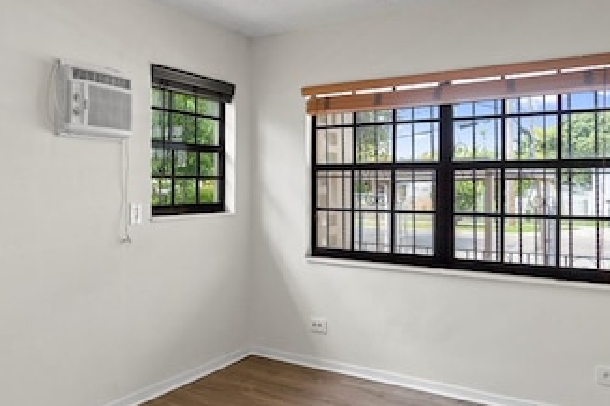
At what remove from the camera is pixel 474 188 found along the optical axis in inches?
158

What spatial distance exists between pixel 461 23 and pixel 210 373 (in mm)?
2971

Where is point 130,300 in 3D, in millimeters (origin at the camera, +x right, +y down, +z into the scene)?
(-1116, 619, 3406)

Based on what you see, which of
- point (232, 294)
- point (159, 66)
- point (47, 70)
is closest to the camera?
point (47, 70)

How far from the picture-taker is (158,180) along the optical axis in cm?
371

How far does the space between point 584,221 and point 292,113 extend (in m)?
2.04

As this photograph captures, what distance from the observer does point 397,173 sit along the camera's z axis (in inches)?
167

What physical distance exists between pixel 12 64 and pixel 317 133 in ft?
8.00

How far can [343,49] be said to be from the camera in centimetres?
426

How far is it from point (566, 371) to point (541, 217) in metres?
0.91

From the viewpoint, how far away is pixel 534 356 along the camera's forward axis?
12.3ft

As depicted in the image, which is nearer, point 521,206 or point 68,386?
point 68,386

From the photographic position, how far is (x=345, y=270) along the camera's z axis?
4.30 m

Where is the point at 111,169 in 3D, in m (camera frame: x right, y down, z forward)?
(-1.19, -0.20, 3.25)

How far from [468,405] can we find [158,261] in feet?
7.14

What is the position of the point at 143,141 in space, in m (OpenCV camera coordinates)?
(-1.06, -0.40, 3.49)

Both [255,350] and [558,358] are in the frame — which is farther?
[255,350]

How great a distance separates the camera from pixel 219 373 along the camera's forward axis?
13.5 ft

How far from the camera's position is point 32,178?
9.01ft

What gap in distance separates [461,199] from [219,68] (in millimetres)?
1960

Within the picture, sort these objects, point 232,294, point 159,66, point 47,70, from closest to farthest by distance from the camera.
point 47,70, point 159,66, point 232,294

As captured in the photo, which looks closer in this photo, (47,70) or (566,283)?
(47,70)

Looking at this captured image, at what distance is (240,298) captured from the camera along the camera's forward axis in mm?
4546
